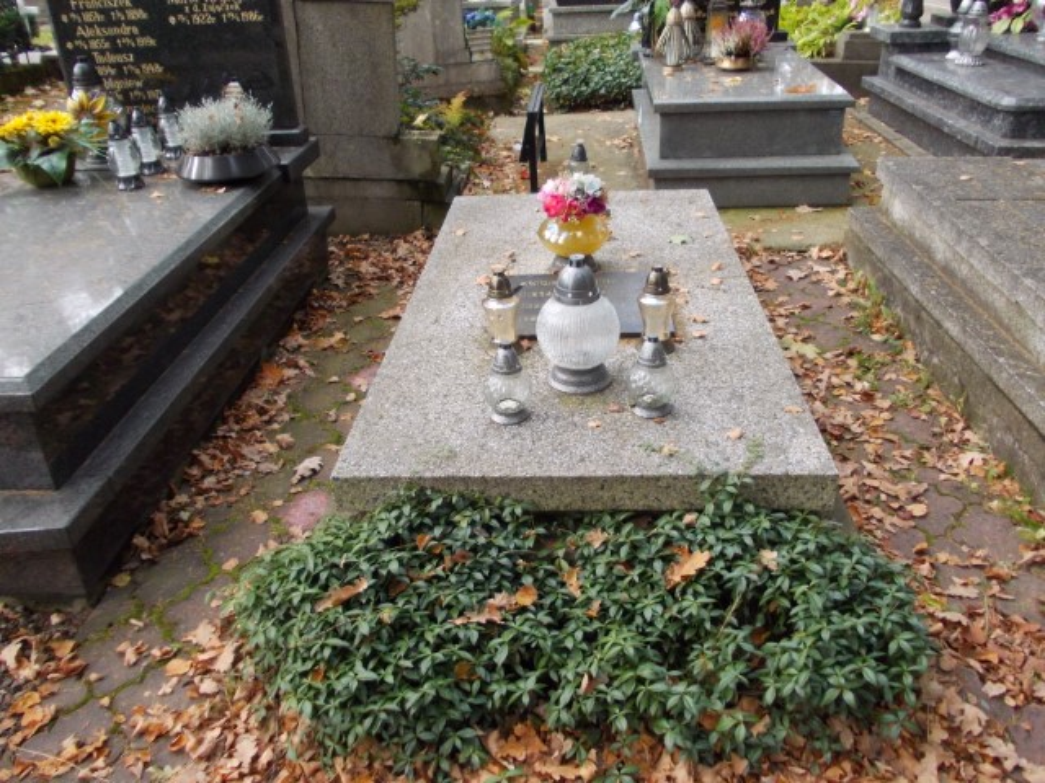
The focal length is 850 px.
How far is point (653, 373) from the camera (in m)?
1.797
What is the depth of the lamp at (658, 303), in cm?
212.4
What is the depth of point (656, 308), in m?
2.080
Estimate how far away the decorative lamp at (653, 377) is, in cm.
184.7
